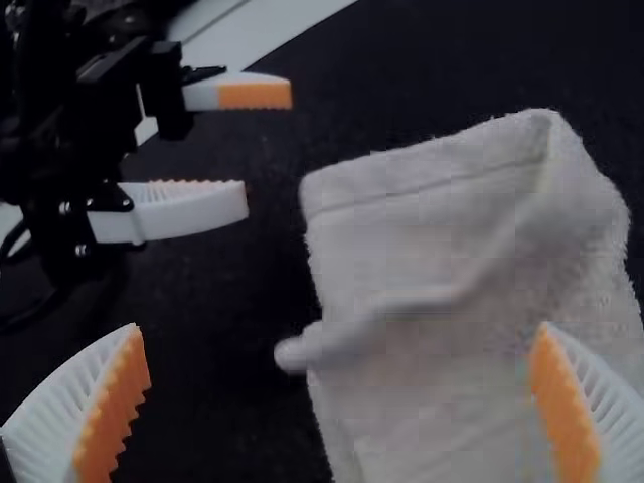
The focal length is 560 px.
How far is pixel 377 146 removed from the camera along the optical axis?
28.5 centimetres

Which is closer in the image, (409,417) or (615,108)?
(409,417)

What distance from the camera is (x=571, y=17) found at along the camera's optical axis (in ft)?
0.903

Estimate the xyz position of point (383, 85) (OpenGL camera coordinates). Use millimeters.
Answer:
(32, 98, -315)

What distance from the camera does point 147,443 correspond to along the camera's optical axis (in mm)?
244

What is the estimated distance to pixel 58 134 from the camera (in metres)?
0.203

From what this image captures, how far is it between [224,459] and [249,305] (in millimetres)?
78

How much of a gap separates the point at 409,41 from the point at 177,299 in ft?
0.695

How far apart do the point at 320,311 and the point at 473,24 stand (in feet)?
0.675

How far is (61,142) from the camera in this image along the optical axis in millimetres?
201

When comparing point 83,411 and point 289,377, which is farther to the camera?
point 289,377

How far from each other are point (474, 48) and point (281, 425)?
23.1 cm

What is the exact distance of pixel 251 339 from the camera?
0.251 m

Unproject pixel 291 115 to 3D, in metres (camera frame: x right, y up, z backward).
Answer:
(-0.024, 0.085, -0.341)

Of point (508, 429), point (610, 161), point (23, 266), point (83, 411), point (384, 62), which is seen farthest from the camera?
point (23, 266)

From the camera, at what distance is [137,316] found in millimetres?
303

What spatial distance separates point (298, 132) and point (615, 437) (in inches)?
10.83

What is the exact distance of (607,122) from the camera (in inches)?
8.74

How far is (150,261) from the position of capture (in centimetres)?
32.6

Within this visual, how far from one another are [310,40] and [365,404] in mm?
295

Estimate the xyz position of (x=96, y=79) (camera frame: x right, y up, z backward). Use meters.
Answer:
(-0.101, 0.074, -0.211)

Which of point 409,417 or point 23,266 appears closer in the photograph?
point 409,417

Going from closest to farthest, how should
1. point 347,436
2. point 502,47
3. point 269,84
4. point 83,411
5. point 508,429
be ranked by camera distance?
point 83,411
point 508,429
point 347,436
point 269,84
point 502,47
